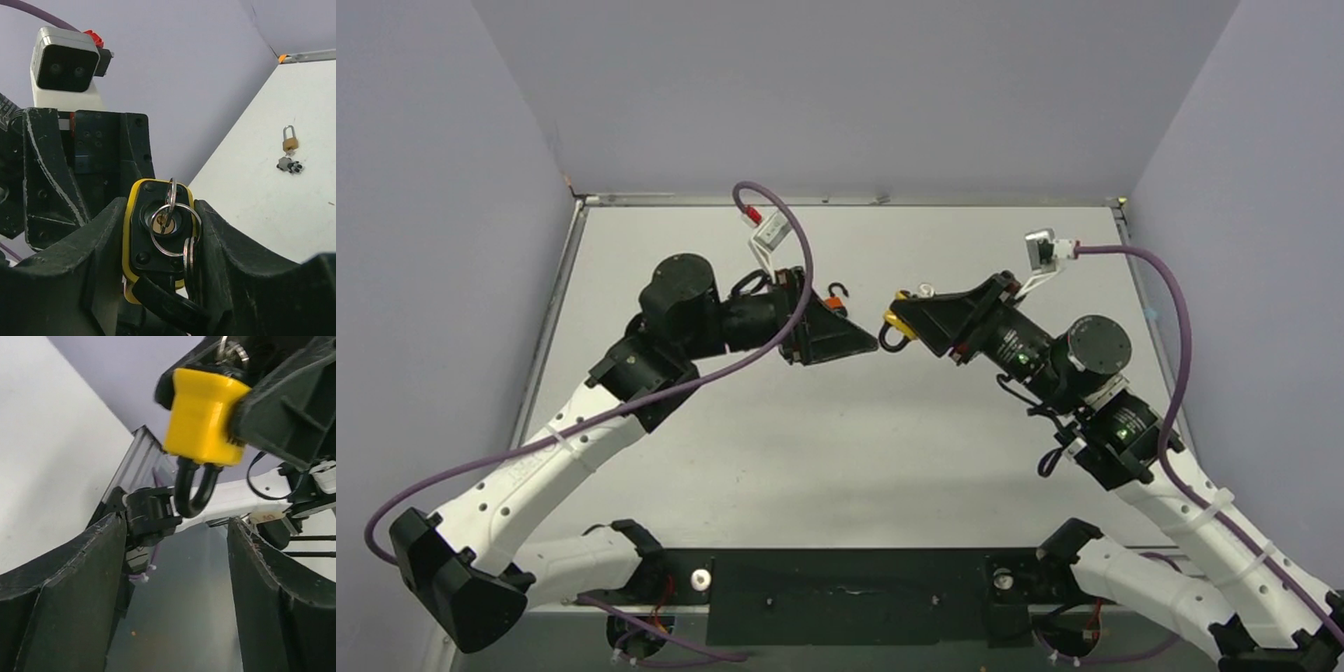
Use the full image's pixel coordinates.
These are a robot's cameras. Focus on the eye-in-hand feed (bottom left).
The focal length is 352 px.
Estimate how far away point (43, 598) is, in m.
0.068
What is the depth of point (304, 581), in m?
0.079
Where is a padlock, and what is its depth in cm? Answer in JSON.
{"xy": [204, 417], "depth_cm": 13.4}
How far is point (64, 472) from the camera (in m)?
0.592
